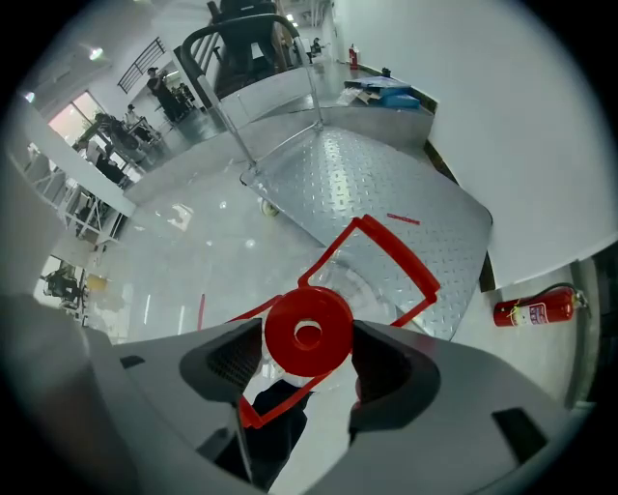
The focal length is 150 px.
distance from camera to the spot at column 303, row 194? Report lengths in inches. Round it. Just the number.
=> 22
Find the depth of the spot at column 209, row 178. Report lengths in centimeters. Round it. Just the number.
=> 104
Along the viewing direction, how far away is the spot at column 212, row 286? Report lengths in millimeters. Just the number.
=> 680
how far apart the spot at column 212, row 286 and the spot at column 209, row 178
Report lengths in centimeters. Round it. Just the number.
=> 95
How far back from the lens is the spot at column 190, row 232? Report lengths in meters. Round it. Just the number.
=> 0.85
